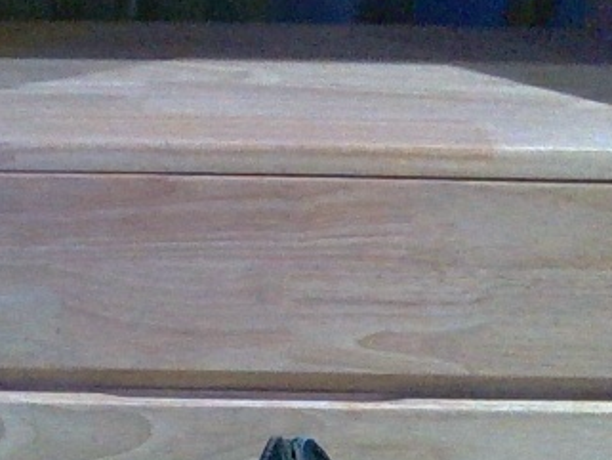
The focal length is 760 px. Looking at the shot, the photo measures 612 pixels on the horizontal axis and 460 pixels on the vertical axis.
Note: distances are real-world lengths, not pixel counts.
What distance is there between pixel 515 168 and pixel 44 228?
0.252 meters

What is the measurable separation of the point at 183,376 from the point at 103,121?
162 mm

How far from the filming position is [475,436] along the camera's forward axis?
19.47 inches

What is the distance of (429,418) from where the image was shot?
485mm

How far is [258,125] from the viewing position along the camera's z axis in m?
0.419

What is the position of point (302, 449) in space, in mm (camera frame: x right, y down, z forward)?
(-1, 27, 93)

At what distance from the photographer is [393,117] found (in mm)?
438

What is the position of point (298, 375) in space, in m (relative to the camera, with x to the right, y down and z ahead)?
(-0.005, 0.090, 0.467)

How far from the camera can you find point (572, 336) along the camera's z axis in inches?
18.21

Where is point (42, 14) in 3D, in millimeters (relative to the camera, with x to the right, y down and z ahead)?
(-251, -206, 720)

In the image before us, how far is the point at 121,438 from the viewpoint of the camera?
0.474 m

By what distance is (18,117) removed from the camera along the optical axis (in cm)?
41.6

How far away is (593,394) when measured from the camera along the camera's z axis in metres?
0.495

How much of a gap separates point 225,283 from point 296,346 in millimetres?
60

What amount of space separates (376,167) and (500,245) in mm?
85

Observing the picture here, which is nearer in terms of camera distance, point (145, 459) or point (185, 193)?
point (185, 193)

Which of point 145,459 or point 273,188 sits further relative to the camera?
point 145,459

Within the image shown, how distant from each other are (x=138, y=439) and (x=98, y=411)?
1.34 inches

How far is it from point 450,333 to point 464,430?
79 millimetres

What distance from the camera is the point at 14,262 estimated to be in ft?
1.346
